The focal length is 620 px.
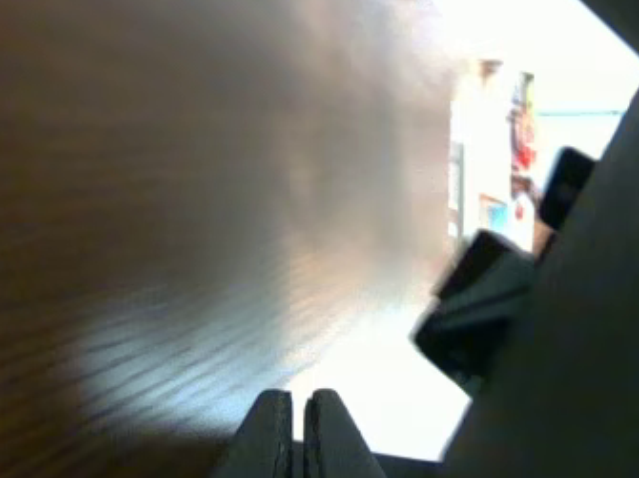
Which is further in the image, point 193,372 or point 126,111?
point 193,372

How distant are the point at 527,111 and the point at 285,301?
1134 mm

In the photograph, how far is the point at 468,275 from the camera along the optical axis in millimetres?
311

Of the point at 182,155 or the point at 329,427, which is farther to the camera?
the point at 182,155

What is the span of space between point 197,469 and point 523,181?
3.909ft

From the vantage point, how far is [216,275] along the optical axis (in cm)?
25.7

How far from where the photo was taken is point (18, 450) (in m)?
0.158

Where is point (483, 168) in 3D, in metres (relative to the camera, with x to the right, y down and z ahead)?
(0.319, -0.139, 1.217)

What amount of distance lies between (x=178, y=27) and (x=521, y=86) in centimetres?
120.9

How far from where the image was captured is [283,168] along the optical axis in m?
0.320

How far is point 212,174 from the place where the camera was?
0.250 metres

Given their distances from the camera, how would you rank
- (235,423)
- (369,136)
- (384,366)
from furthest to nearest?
(384,366) > (369,136) > (235,423)

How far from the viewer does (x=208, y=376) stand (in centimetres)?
25.6

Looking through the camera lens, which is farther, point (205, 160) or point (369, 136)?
point (369, 136)

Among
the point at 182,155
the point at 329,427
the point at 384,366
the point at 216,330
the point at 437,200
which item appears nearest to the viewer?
the point at 329,427

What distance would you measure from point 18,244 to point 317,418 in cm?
10.6

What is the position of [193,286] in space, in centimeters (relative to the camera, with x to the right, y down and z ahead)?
(-4.9, 1.8, 24.0)

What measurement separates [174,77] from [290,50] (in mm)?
120

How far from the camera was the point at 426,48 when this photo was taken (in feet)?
2.345

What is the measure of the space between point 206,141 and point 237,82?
0.039 metres

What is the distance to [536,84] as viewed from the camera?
1352 mm

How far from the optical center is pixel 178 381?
23.3 centimetres

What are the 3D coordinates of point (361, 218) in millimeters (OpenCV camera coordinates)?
(32, -17, 480)
